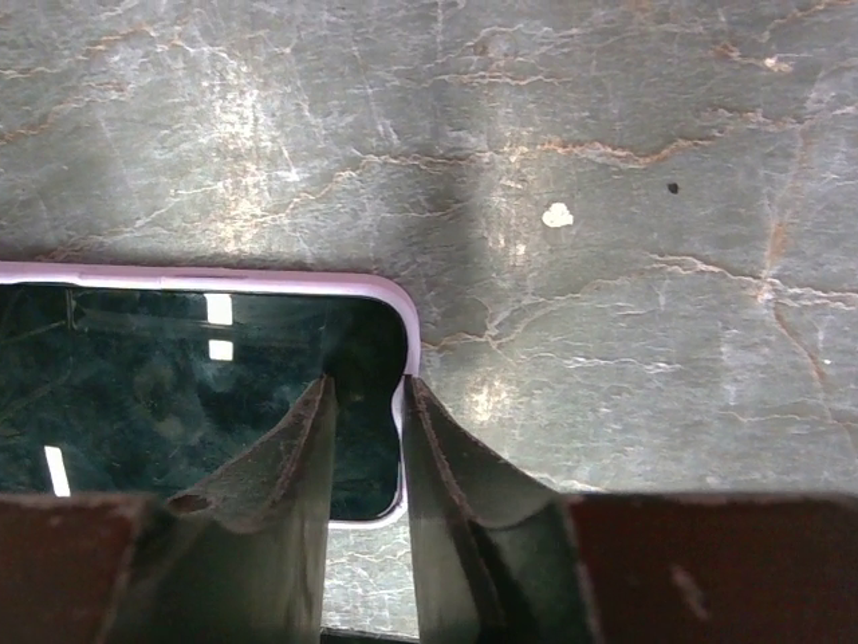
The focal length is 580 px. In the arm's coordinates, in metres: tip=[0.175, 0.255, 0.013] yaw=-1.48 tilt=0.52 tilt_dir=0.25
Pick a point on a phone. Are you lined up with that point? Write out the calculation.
Phone: pixel (118, 372)
Where the gripper would land: (368, 383)
Error right in the image ≈ -0.070 m
Error up in the image ≈ 0.000 m
Image right, in the arm's axes = (cos(yaw), sin(yaw)) = (cos(-1.48), sin(-1.48)) = (0.091, -0.996)
Image up, in the arm's axes = (-sin(yaw), cos(yaw)) = (0.996, 0.091)
Move = error right * image right + error up * image up = -0.070 * (0.091, -0.996) + 0.000 * (0.996, 0.091) = (-0.006, 0.070) m
Goal = tip + move = (0.175, 0.255) + (-0.006, 0.070) = (0.169, 0.325) m
Distance to move = sqrt((-0.006)^2 + 0.070^2) = 0.070 m
Lined up (within 0.02 m)? 0.070 >= 0.02, so no
